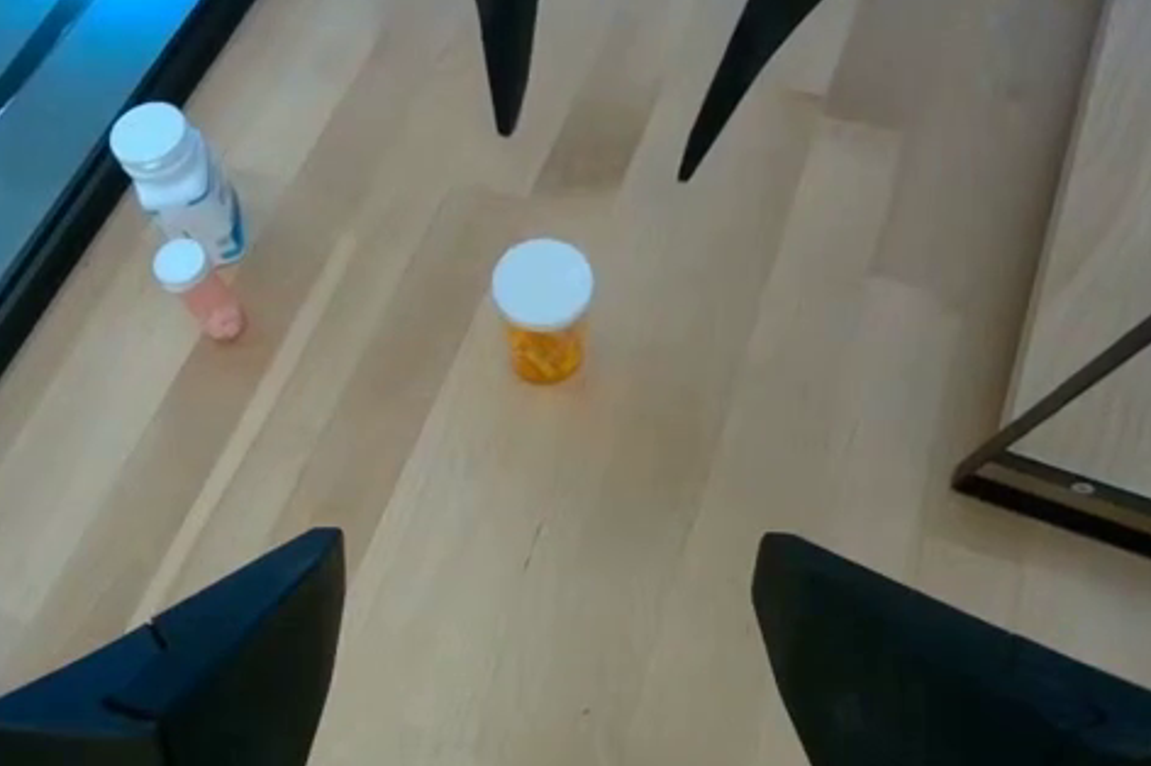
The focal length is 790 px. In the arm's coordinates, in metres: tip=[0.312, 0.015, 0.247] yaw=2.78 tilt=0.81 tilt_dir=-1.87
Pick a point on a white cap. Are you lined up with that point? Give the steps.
White cap: pixel (540, 269)
Where the gripper would land if lowered vertically: (549, 747)
Error right in the image ≈ 0.004 m
Error up in the image ≈ 0.194 m
Image right, in the arm's axes = (cos(yaw), sin(yaw)) = (cos(2.78), sin(2.78)) = (-0.935, 0.354)
Image up, in the arm's axes = (-sin(yaw), cos(yaw)) = (-0.354, -0.935)
Move = error right × image right + error up × image up = 0.004 × (-0.935, 0.354) + 0.194 × (-0.354, -0.935) = (-0.072, -0.180) m
Goal = tip + move = (0.312, 0.015) + (-0.072, -0.180) = (0.240, -0.165) m
Length of the move = √((-0.072)² + (-0.180)²) = 0.194 m
Lined up (within 0.02 m)? 0.194 ≥ 0.02, so no
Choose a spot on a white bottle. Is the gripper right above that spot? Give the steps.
White bottle: pixel (162, 150)
Where the gripper would land if lowered vertically: (549, 747)
Error right in the image ≈ -0.178 m
Error up in the image ≈ 0.265 m
Image right, in the arm's axes = (cos(yaw), sin(yaw)) = (cos(2.78), sin(2.78)) = (-0.935, 0.354)
Image up, in the arm's axes = (-sin(yaw), cos(yaw)) = (-0.354, -0.935)
Move = error right × image right + error up × image up = -0.178 × (-0.935, 0.354) + 0.265 × (-0.354, -0.935) = (0.073, -0.311) m
Goal = tip + move = (0.312, 0.015) + (0.073, -0.311) = (0.385, -0.296) m
Length of the move = √(0.073² + (-0.311)²) = 0.319 m
Lined up (within 0.02 m)? 0.319 ≥ 0.02, so no
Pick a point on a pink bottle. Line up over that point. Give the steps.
Pink bottle: pixel (188, 274)
Where the gripper would land if lowered vertically: (549, 747)
Error right in the image ≈ -0.167 m
Error up in the image ≈ 0.209 m
Image right, in the arm's axes = (cos(yaw), sin(yaw)) = (cos(2.78), sin(2.78)) = (-0.935, 0.354)
Image up, in the arm's axes = (-sin(yaw), cos(yaw)) = (-0.354, -0.935)
Move = error right × image right + error up × image up = -0.167 × (-0.935, 0.354) + 0.209 × (-0.354, -0.935) = (0.082, -0.255) m
Goal = tip + move = (0.312, 0.015) + (0.082, -0.255) = (0.394, -0.240) m
Length of the move = √(0.082² + (-0.255)²) = 0.268 m
Lined up to begin with (within 0.02 m)? 0.268 ≥ 0.02, so no
